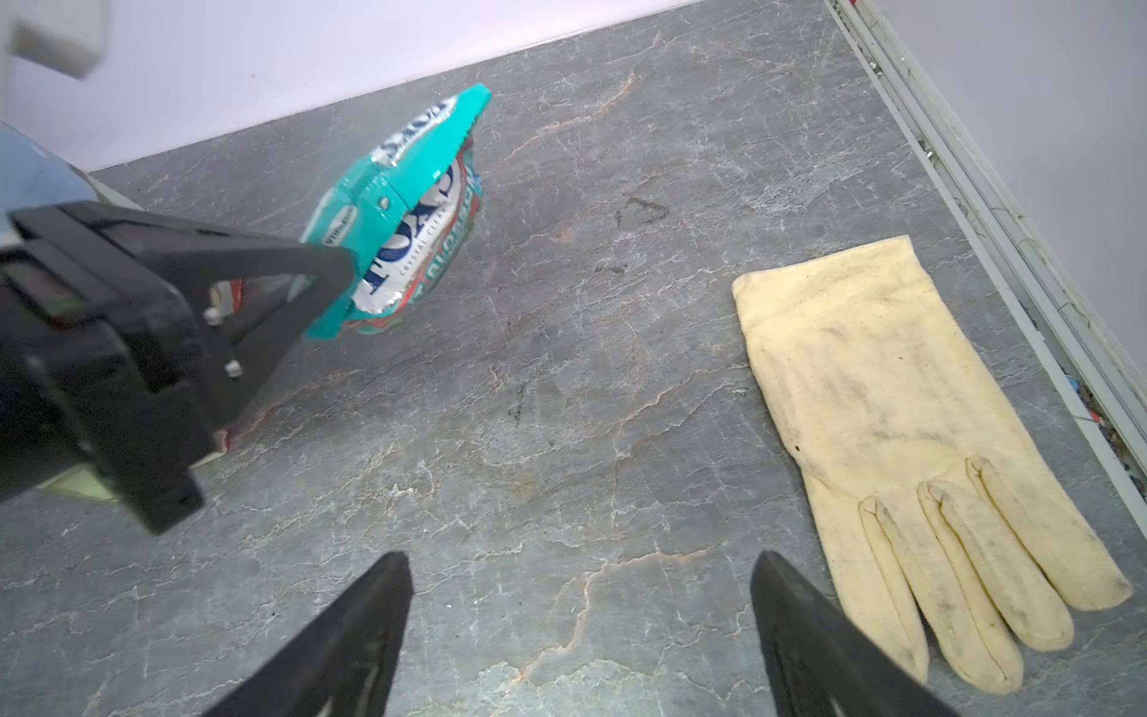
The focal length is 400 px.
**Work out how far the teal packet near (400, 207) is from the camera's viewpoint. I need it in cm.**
Depth: 17.8 centimeters.

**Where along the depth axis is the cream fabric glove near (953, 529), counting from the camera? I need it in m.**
The camera is 0.224 meters from the cream fabric glove near (953, 529).

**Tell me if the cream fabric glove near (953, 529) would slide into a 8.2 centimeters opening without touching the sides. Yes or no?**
no

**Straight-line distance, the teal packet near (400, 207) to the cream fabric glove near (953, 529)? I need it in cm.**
I get 32.9 centimeters.

